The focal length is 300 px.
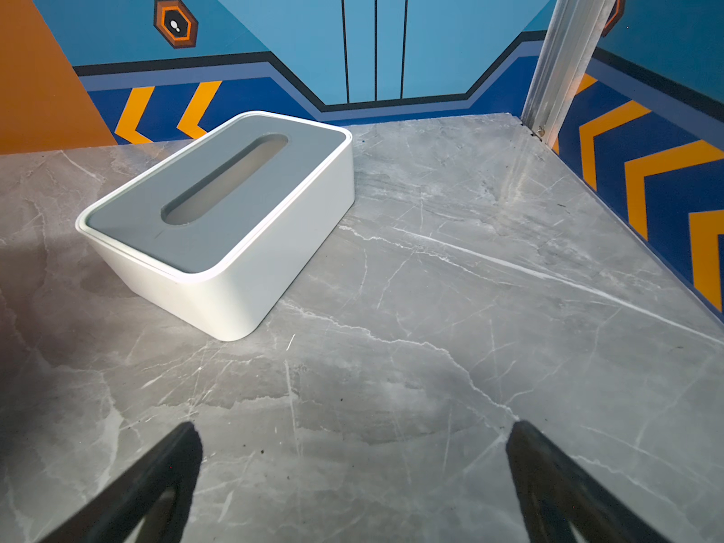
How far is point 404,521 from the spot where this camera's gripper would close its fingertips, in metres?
0.079

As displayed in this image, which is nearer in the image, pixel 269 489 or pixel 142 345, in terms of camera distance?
pixel 269 489

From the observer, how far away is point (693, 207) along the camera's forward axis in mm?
275

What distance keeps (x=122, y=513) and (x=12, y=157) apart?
543 millimetres

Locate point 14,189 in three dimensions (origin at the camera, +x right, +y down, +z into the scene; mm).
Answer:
(-390, -86, 334)

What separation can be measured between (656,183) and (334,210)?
12.75 inches

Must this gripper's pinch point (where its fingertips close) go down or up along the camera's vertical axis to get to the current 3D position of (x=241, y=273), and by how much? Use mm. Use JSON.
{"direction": "up", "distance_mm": 48}

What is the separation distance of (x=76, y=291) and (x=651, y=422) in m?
0.388

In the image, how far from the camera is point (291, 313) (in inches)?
8.55

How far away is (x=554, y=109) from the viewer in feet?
1.380

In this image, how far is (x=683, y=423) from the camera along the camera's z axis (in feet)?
0.549

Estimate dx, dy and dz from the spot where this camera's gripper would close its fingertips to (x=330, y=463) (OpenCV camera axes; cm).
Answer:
(-1.6, 4.4, 6.3)

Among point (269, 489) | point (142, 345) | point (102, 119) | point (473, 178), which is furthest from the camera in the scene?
point (102, 119)

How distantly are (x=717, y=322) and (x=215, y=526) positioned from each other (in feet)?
1.055

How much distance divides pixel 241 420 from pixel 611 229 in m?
0.320

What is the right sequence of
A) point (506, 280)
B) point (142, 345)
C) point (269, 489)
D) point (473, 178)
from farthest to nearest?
point (473, 178) > point (506, 280) > point (142, 345) > point (269, 489)

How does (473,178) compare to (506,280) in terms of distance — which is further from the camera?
(473,178)

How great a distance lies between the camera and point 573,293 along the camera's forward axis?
223 mm

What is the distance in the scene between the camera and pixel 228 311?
18.5 centimetres

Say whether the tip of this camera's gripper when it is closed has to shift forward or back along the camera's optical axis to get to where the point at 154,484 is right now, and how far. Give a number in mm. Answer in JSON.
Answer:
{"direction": "back", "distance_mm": 21}

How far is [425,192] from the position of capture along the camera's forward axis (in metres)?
0.307

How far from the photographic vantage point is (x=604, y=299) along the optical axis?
219mm

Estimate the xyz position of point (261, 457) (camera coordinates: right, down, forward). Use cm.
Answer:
(-5.3, 9.1, 16.1)

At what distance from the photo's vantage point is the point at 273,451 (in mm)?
163

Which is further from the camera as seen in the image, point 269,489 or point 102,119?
point 102,119

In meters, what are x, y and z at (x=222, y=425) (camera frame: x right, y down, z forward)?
(-0.078, 0.080, 0.172)

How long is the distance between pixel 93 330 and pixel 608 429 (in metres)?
0.326
